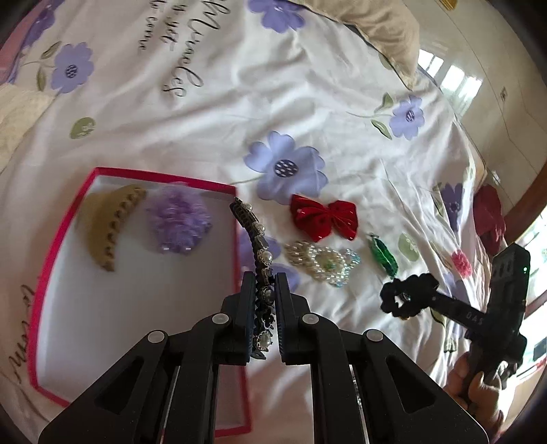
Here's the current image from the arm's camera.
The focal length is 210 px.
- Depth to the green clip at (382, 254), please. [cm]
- 30.4 centimeters
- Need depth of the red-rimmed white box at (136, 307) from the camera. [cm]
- 16.7 centimeters
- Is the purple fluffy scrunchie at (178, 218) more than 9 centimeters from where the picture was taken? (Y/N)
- Y
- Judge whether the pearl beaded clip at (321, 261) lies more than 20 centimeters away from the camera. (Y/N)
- Y
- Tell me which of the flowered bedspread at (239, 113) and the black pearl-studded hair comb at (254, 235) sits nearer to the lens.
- the black pearl-studded hair comb
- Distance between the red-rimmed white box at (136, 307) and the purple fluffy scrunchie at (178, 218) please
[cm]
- 10.5 centimeters
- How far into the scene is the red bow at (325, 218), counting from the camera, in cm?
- 31.7 centimeters
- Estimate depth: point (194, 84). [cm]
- 32.2 centimeters
